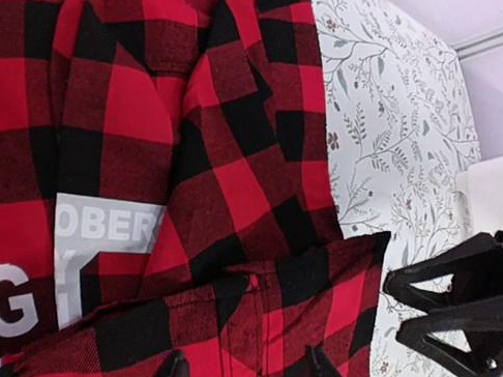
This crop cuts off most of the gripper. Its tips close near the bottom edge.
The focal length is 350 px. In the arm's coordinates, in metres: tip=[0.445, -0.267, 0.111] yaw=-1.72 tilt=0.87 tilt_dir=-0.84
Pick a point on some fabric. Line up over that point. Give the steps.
Fabric: pixel (243, 328)
Going straight down, the gripper lands at: (149, 320)
Error right in the image ≈ 0.050 m
Error up in the image ≈ -0.008 m
Image right, in the arm's axes = (cos(yaw), sin(yaw)) = (cos(-1.72), sin(-1.72)) = (-0.149, -0.989)
Image up, in the arm's axes = (-sin(yaw), cos(yaw)) = (0.989, -0.149)
Move = error right × image right + error up × image up = 0.050 × (-0.149, -0.989) + (-0.008) × (0.989, -0.149) = (-0.015, -0.048) m
Target = tip + move = (0.445, -0.267) + (-0.015, -0.048) = (0.430, -0.315) m
Length of the move = √((-0.015)² + (-0.048)²) = 0.050 m
Already lined up (within 0.02 m)? 0.050 ≥ 0.02, so no
